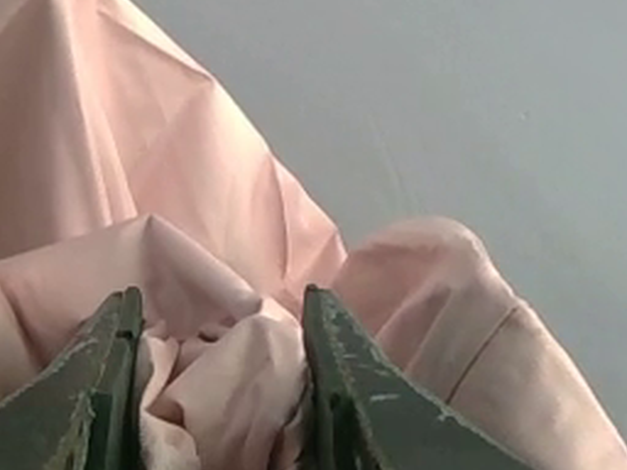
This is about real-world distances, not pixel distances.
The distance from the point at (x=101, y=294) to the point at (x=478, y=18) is 66.1 centimeters.
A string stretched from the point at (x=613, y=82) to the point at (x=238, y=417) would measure 69.1 centimeters.
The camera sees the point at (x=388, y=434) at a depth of 9.2 centimeters.
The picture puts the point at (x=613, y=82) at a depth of 75.5 centimeters.
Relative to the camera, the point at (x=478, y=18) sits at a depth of 77.2 centimeters.
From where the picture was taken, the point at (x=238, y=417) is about 12.3 centimeters away.
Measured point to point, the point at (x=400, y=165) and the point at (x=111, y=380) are 70.9 centimeters apart.
